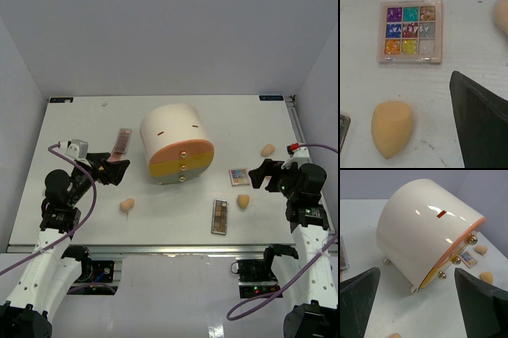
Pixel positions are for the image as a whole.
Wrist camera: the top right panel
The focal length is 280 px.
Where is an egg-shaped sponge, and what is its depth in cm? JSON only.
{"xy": [392, 127], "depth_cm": 26.1}
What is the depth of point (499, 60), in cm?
28.3
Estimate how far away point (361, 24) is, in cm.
33.8
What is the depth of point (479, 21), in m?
0.30
